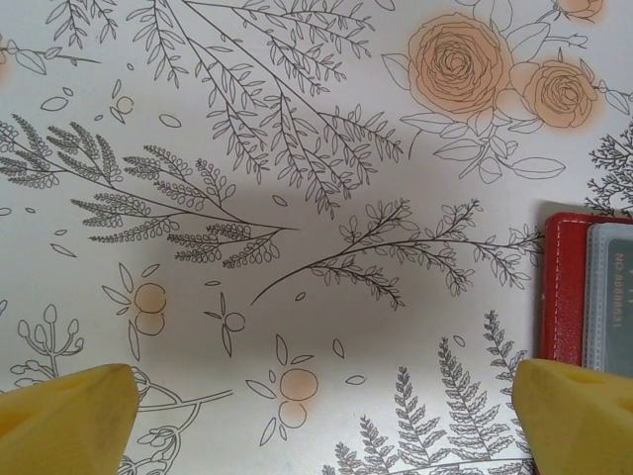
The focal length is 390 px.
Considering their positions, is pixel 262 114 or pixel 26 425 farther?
pixel 262 114

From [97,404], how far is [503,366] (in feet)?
0.412

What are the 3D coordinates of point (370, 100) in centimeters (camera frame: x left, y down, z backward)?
(-1.8, -5.0, -14.0)

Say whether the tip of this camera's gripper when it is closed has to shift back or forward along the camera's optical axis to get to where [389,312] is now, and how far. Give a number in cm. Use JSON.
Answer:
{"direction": "forward", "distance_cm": 4.1}

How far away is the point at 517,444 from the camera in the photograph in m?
0.134

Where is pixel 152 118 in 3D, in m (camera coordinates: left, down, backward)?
(0.058, -0.042, -0.134)

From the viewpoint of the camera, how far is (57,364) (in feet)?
0.413

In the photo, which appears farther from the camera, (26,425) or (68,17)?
(68,17)

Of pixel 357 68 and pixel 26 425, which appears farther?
pixel 357 68

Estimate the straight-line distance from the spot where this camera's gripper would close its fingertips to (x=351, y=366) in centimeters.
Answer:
4.1

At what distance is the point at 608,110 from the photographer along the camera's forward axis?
14.6 cm

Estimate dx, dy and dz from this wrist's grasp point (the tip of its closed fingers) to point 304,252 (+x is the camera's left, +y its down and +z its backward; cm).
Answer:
(0.7, -2.9, -4.0)

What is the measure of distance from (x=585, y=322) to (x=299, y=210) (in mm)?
105

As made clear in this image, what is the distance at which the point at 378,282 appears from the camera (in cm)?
13.5

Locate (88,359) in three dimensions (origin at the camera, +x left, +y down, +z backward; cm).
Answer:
(7.7, 4.0, -12.7)

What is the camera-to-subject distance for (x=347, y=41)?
14.1cm

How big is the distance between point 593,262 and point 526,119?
0.057 metres

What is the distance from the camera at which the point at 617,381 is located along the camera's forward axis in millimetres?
77

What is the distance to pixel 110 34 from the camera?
13.5 centimetres

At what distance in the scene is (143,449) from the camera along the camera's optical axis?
0.412 ft

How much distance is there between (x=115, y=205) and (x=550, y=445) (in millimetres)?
140

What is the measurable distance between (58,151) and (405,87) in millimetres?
124

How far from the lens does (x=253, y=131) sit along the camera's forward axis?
0.136 m

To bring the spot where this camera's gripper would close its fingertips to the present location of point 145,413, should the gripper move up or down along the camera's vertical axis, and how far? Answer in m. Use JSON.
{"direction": "down", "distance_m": 0.024}

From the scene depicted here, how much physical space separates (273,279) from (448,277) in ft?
0.203
